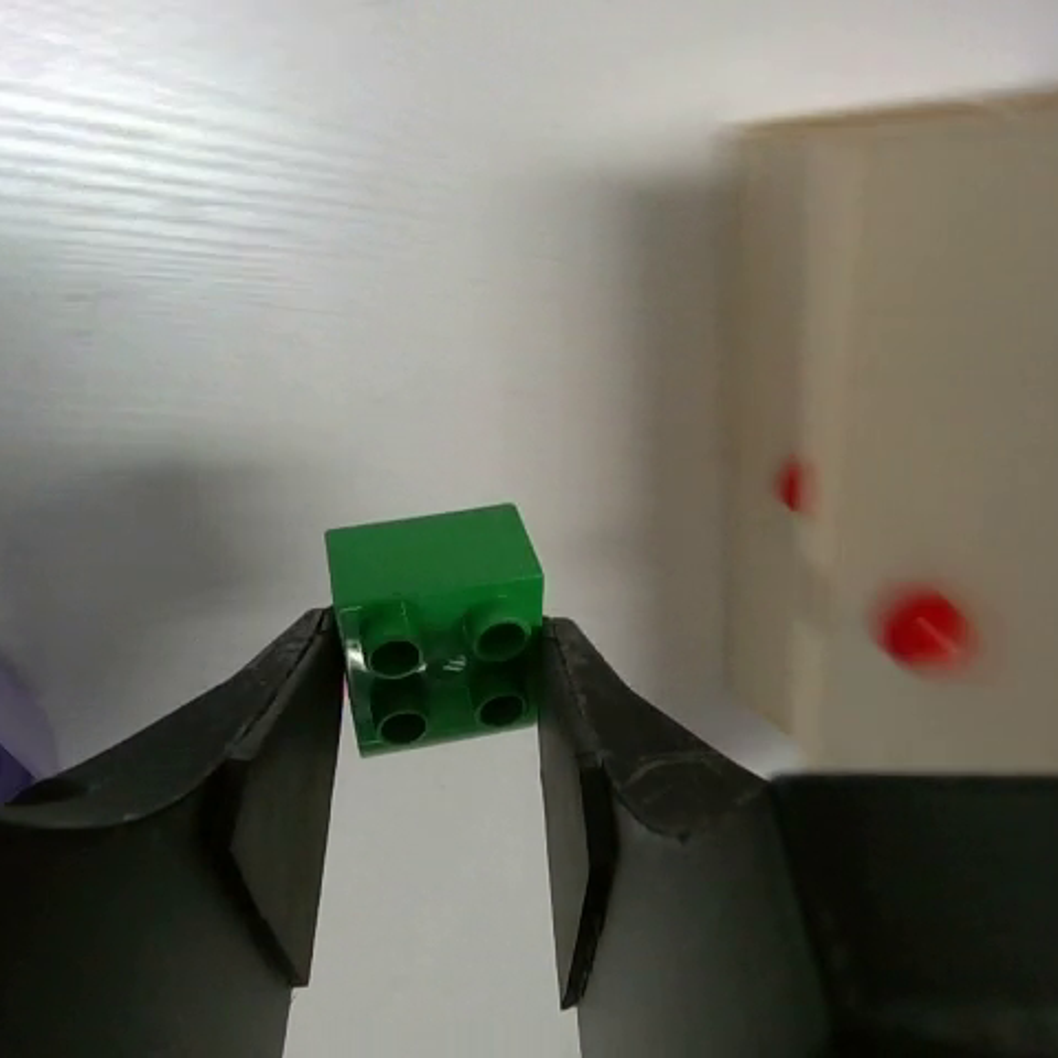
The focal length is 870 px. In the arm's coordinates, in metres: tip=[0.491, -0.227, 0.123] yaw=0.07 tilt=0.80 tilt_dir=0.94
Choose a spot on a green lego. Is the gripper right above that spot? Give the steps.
Green lego: at (437, 596)
Where the gripper would land: (441, 634)
Gap right in the picture ≈ -0.011 m
Gap up in the picture ≈ 0.016 m
Picture right, in the arm's axes = (cos(yaw), sin(yaw)) = (cos(0.07), sin(0.07)) = (0.998, 0.070)
Picture up, in the arm's axes = (-sin(yaw), cos(yaw)) = (-0.070, 0.998)
Move = gap right × picture right + gap up × picture up = -0.011 × (0.998, 0.070) + 0.016 × (-0.070, 0.998) = (-0.012, 0.015) m
Goal = tip + move = (0.491, -0.227) + (-0.012, 0.015) = (0.479, -0.212) m
Length of the move = √((-0.012)² + 0.015²) = 0.019 m
Lined up (within 0.02 m)? 0.019 < 0.02, so yes
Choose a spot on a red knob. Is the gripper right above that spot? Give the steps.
Red knob: at (926, 633)
Where the gripper would land: (441, 634)
Gap right in the picture ≈ 0.118 m
Gap up in the picture ≈ -0.020 m
Picture right, in the arm's axes = (cos(yaw), sin(yaw)) = (cos(0.07), sin(0.07)) = (0.998, 0.070)
Picture up, in the arm's axes = (-sin(yaw), cos(yaw)) = (-0.070, 0.998)
Move = gap right × picture right + gap up × picture up = 0.118 × (0.998, 0.070) + (-0.020) × (-0.070, 0.998) = (0.119, -0.012) m
Goal = tip + move = (0.491, -0.227) + (0.119, -0.012) = (0.610, -0.239) m
Length of the move = √(0.119² + (-0.012)²) = 0.120 m
Lined up (within 0.02 m)? 0.120 ≥ 0.02, so no
